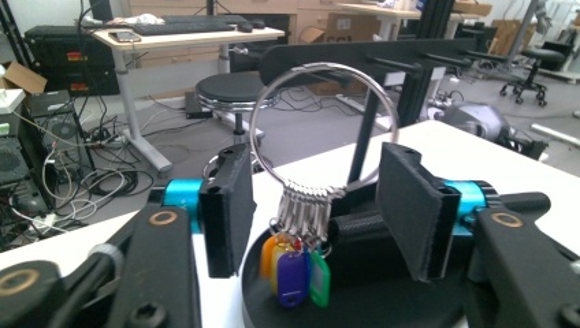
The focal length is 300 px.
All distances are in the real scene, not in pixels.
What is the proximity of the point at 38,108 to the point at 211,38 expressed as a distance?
0.805 m

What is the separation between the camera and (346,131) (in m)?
2.022

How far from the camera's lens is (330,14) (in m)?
2.255

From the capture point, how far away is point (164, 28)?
1.276 metres

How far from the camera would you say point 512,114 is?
2.415 m

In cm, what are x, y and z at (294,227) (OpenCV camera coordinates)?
(0.3, 4.1, 19.1)

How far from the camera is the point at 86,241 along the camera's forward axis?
0.989 ft

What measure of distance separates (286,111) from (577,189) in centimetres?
194.1

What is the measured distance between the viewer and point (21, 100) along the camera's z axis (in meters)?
1.275

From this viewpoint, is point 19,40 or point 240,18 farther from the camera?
point 19,40

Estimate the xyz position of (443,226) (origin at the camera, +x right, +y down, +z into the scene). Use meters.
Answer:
(0.040, 0.016, 0.076)

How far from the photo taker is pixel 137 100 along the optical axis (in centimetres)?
225.3

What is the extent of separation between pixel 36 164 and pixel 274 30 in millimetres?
1202

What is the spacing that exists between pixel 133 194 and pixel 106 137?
590 mm

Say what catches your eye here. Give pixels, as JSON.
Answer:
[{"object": "metal key ring", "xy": [322, 130]}]

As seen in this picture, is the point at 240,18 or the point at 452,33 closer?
the point at 240,18

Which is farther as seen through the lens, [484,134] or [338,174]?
[484,134]

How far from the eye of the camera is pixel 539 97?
8.879 ft
